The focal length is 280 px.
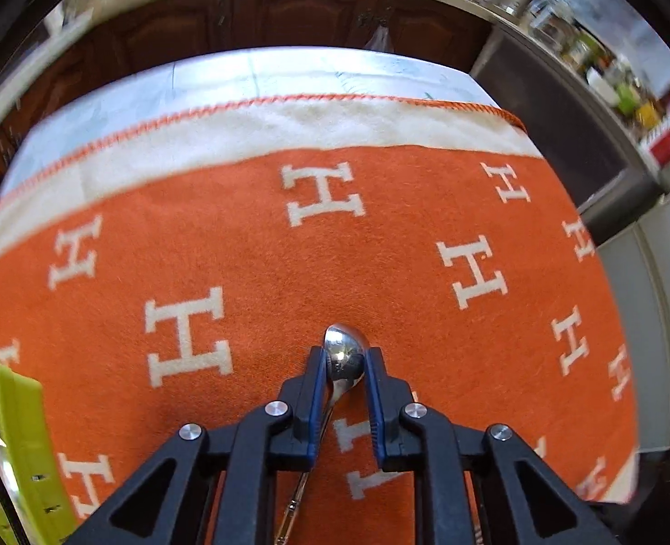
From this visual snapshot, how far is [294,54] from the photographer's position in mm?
252

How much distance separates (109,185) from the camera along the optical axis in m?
0.145

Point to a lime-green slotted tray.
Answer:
(16,433)

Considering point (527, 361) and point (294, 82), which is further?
point (294, 82)

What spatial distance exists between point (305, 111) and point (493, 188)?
166mm

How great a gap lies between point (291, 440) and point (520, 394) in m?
0.147

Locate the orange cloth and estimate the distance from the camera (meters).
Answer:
(250, 259), 0.141 meters

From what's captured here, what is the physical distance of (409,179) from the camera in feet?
0.601

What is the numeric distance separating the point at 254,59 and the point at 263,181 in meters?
0.206

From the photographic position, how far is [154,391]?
107 millimetres

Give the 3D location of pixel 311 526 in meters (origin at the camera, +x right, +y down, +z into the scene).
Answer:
(-0.012, 0.121, 0.093)

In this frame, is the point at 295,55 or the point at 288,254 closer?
the point at 288,254

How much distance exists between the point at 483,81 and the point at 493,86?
4.8 centimetres

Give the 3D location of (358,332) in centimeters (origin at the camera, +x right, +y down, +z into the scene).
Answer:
(1.1, 2.9, 13.3)

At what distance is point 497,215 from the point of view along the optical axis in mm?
188

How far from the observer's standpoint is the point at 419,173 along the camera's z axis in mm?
188

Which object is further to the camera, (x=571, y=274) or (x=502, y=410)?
(x=571, y=274)

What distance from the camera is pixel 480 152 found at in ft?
0.717

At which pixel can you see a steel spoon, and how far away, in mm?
[343,349], 121 mm

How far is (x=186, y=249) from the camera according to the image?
5.42 inches
